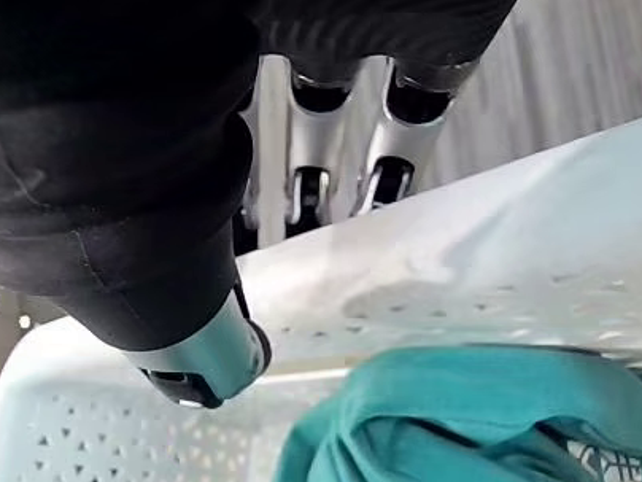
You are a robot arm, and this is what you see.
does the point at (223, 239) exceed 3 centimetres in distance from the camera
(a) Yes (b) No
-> a
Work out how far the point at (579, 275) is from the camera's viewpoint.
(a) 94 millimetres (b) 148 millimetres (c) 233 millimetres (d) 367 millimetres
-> a
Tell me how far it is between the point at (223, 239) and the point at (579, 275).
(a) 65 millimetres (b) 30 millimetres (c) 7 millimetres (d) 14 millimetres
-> a
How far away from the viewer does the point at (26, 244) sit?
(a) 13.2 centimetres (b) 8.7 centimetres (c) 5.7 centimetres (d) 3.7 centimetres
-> c
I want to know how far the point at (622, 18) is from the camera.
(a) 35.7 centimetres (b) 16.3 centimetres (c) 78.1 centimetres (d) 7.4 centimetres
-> c
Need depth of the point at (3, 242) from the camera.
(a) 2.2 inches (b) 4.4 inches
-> a
